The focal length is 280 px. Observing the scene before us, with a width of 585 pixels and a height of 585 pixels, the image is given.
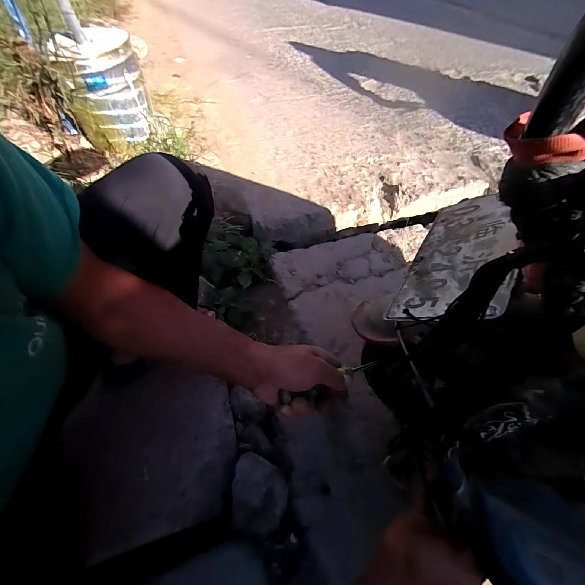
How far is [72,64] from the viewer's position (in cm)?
84.4

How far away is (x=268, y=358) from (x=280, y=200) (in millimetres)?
851

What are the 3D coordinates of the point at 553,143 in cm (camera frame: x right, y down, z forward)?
(10.9, -6.2, 11.7)

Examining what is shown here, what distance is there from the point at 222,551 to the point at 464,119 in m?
2.024

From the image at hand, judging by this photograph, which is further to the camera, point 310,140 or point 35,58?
point 310,140

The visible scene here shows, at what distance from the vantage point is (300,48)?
2.201 meters

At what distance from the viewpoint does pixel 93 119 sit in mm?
983

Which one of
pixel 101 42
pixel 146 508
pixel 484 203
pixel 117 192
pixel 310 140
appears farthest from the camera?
pixel 310 140

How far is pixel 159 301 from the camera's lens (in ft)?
1.121

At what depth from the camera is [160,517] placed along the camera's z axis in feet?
1.614

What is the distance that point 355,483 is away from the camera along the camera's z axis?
53.5cm

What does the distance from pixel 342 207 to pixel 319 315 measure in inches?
19.71

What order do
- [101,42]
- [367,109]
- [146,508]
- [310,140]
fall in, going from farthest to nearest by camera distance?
[367,109], [310,140], [101,42], [146,508]

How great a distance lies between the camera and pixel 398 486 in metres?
0.517

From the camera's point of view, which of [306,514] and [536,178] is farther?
[306,514]

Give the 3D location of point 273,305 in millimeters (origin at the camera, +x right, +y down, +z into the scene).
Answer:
(-54, 36, 785)

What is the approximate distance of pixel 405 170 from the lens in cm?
122.3

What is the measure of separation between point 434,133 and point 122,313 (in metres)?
1.629

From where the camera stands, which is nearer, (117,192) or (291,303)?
(117,192)

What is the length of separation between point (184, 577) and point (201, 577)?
0.030m

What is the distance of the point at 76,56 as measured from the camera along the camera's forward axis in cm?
81.8

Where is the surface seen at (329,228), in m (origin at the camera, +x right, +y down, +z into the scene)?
(0.141, -0.243, 1.067)

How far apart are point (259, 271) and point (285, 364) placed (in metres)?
0.577
